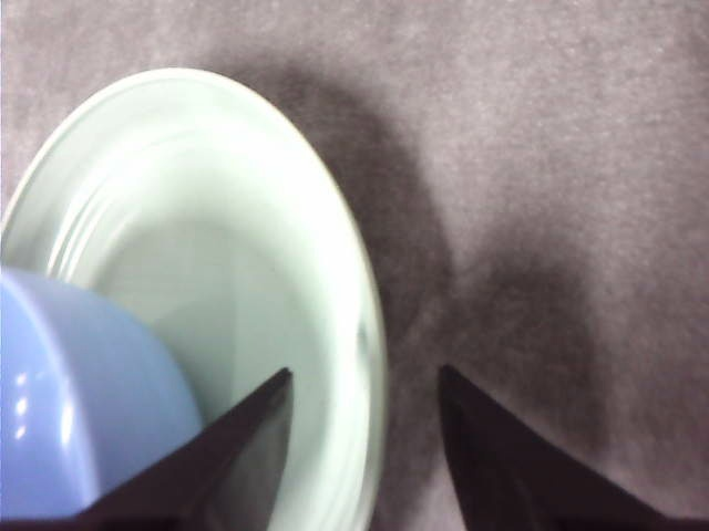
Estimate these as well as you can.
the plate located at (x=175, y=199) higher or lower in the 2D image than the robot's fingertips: higher
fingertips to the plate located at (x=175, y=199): 0.07 m to the left, 0.03 m up, 0.08 m forward
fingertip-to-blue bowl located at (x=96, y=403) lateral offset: 0.06 m to the left
